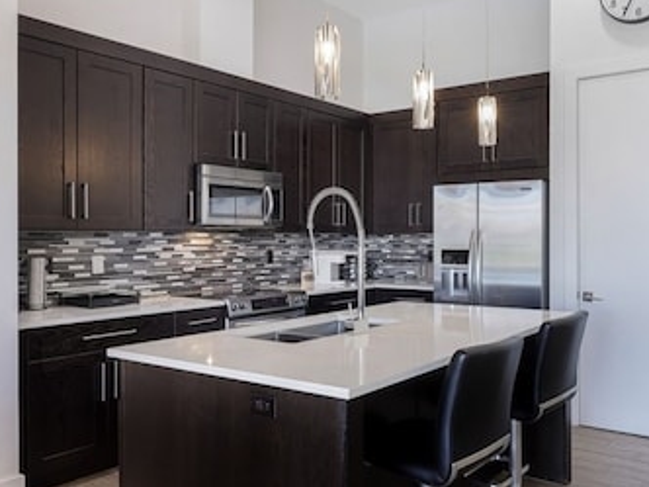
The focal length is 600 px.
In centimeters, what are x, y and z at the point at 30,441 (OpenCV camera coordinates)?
(-144, 98, 321)

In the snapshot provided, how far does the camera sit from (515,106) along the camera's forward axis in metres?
4.38

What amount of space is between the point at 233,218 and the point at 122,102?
1078 millimetres

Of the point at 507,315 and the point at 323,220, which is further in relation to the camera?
the point at 323,220

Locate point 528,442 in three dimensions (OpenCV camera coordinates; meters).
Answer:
(1.12, 1.09, 3.14)

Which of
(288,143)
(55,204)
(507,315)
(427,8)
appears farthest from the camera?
(427,8)

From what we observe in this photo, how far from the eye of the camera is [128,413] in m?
2.32

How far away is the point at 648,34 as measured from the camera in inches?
144

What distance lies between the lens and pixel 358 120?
5.53m

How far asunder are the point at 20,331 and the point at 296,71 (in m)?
3.54

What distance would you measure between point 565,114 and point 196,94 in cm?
259

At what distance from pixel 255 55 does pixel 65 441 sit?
11.4 ft

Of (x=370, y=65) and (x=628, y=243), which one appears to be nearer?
(x=628, y=243)

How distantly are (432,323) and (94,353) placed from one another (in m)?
1.88

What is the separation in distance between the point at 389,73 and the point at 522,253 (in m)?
2.83

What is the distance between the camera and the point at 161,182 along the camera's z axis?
160 inches

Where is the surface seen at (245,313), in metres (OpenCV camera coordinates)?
(-0.51, 0.48, 4.17)

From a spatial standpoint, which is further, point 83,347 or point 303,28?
point 303,28

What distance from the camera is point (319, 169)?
5194 mm

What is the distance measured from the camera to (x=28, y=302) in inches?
146

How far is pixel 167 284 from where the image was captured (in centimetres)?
455

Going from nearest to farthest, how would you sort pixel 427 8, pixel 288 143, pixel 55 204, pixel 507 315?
pixel 507 315 → pixel 55 204 → pixel 288 143 → pixel 427 8

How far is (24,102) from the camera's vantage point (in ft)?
11.2
